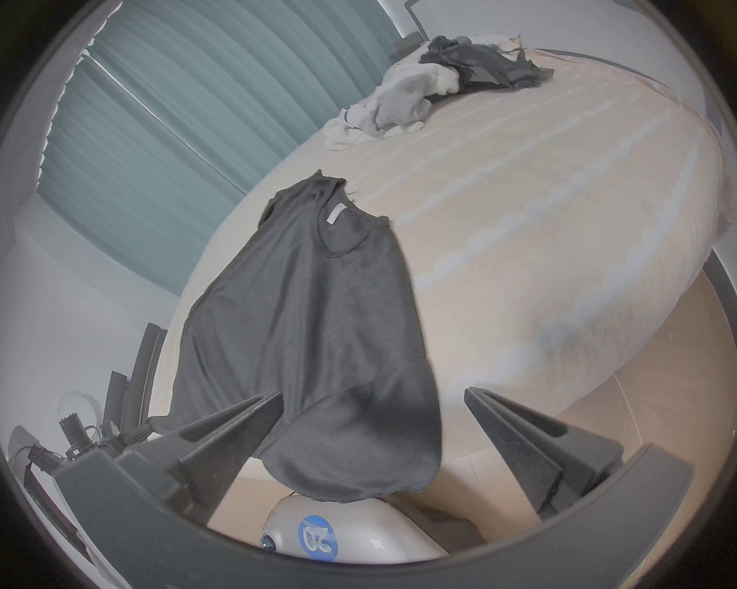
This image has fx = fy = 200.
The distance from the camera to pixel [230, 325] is 28 cm.
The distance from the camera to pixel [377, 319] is 14 cm.
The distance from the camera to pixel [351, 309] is 16 cm.
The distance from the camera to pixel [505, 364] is 9 cm.
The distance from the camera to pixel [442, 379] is 11 cm.
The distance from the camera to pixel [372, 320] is 15 cm.
